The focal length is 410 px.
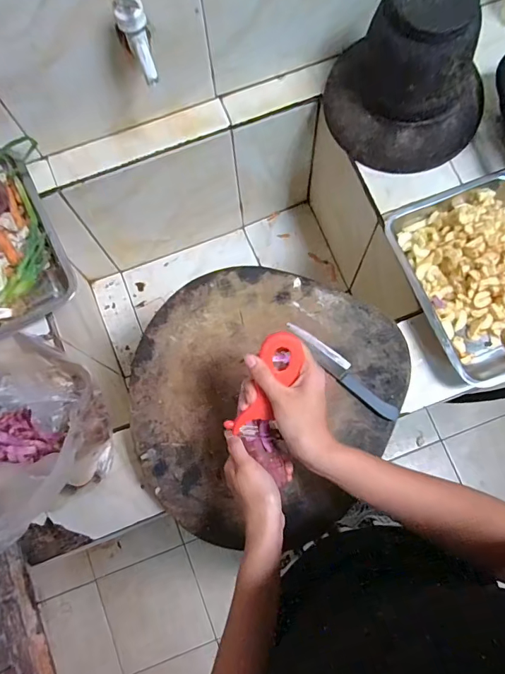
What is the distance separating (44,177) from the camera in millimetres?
710

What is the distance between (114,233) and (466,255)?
63.4cm

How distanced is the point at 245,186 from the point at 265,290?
0.37 metres

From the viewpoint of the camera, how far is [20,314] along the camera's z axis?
0.63 metres

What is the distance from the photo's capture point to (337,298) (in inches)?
22.60

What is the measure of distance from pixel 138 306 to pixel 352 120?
55.6 cm

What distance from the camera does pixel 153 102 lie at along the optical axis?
0.70 metres

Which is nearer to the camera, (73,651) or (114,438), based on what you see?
(114,438)

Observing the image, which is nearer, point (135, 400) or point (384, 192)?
point (135, 400)

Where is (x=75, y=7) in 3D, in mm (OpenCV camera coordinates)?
(-212, -387, 565)

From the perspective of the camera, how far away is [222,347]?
1.829 feet

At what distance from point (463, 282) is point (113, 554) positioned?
4.059ft

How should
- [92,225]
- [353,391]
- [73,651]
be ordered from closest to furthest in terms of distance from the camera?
[353,391] < [92,225] < [73,651]

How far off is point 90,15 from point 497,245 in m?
0.60

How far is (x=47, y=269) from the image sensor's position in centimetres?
65.6

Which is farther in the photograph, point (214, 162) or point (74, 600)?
point (74, 600)

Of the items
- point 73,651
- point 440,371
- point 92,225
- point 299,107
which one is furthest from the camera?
point 73,651

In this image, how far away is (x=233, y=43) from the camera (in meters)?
0.68

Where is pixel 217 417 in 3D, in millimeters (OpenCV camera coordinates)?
(-45, 110, 532)

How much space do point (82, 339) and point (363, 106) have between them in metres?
0.58

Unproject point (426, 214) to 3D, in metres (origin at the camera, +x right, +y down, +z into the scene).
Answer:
(0.256, -0.172, 0.631)

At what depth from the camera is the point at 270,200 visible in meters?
0.92

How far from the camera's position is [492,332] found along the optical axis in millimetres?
585
